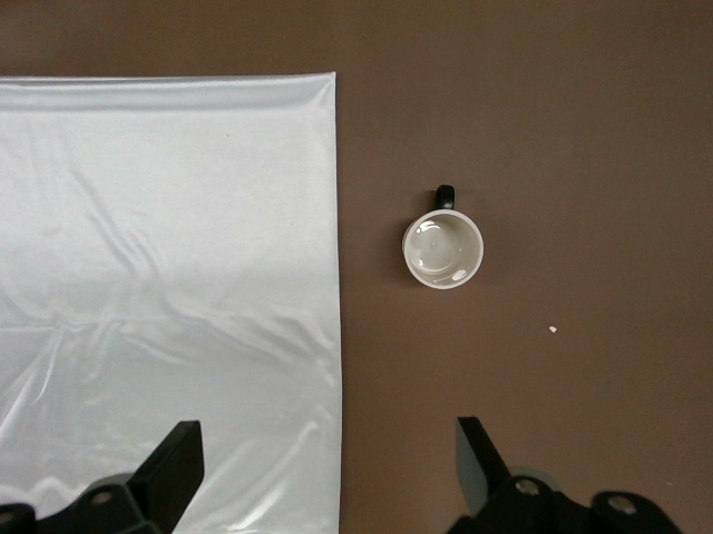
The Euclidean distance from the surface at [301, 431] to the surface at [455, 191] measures 41.4 cm.
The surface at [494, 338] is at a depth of 61.9 cm.
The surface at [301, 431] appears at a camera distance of 64.0 cm.
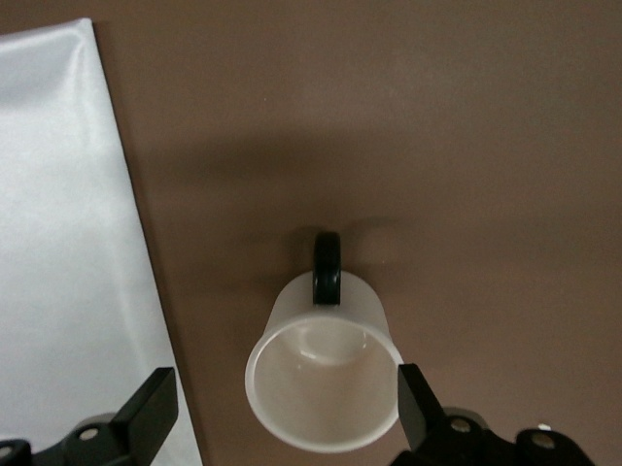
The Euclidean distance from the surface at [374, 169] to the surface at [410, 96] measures 5.4 cm.
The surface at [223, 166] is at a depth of 27.7 cm.
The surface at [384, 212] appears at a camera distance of 27.8 cm.
